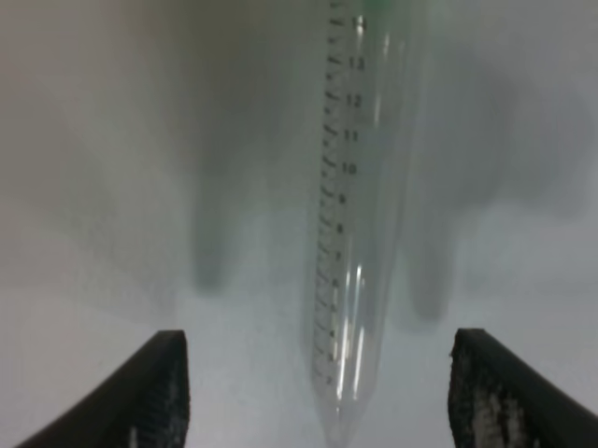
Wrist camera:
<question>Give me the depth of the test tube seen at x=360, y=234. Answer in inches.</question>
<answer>5.2 inches</answer>
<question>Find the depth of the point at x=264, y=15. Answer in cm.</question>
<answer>11.5 centimetres</answer>
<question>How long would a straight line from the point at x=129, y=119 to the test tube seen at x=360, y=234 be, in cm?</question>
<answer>5.8 centimetres</answer>
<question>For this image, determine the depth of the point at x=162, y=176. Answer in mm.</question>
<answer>128 millimetres</answer>
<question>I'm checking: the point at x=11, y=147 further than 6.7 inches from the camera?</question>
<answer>no</answer>
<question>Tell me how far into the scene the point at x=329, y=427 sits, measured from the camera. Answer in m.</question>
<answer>0.155 metres</answer>
